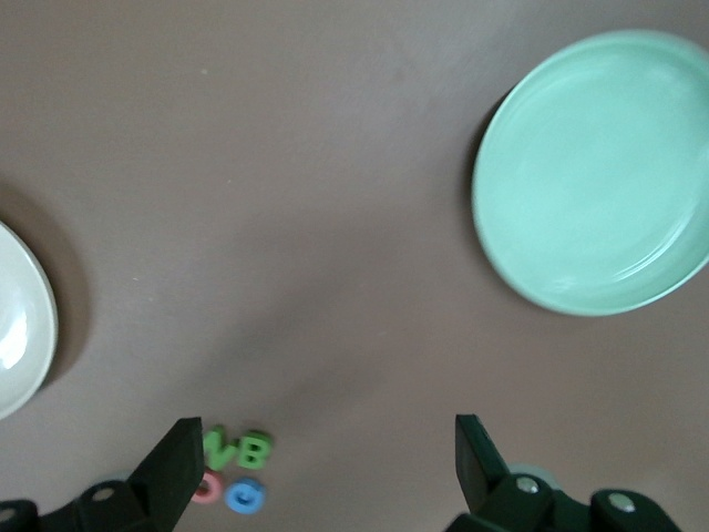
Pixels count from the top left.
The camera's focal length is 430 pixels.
Point 88,509 is how far from the camera?
Maybe 98 millimeters.
Of point 615,24 and point 674,369, which lies nearer to the camera?
Point 615,24 is the nearer one.
What's the distance to point 9,280 from the camera position?
341 millimeters.
